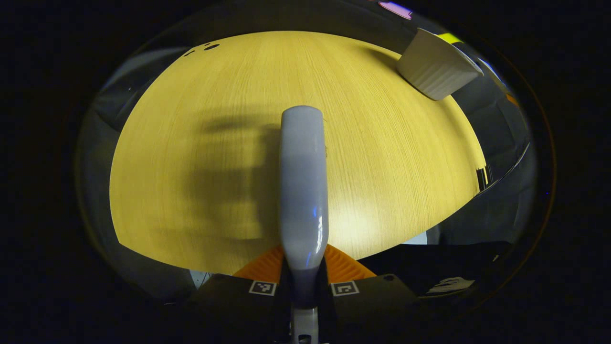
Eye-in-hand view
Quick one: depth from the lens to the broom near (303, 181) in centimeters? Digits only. 10.4
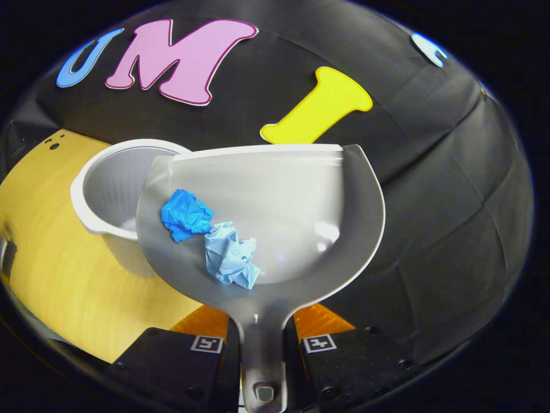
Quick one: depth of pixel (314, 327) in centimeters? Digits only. 8.0
